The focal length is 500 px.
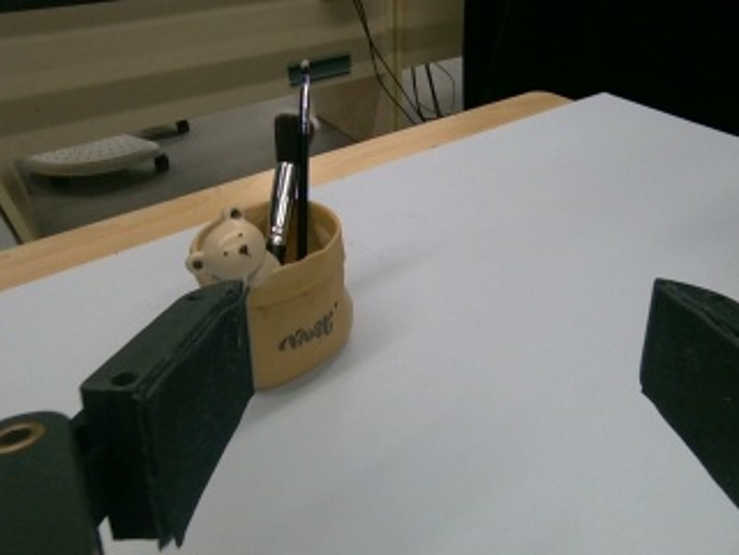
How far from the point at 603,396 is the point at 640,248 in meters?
0.158

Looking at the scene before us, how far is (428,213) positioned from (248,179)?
208 mm

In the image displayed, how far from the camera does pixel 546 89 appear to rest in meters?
1.432

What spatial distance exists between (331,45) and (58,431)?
165.4 cm

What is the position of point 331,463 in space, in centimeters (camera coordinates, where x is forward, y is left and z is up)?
(24.4, 1.8, -9.0)

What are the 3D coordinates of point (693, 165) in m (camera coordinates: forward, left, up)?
(0.471, -0.317, 0.110)

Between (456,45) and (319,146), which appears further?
(319,146)

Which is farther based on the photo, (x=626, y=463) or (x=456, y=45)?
(x=456, y=45)

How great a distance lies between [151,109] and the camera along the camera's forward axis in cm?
135.5

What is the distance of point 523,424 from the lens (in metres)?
0.256

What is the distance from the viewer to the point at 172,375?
0.229 ft

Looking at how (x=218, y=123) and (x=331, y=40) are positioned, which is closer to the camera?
(x=331, y=40)

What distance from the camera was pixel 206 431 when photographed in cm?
8.0

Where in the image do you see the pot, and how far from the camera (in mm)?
(292, 306), 253 mm

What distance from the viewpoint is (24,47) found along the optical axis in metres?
1.141

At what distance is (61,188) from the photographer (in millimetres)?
1804

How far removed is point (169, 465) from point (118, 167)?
1.929 m

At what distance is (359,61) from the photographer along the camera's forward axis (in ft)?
5.332
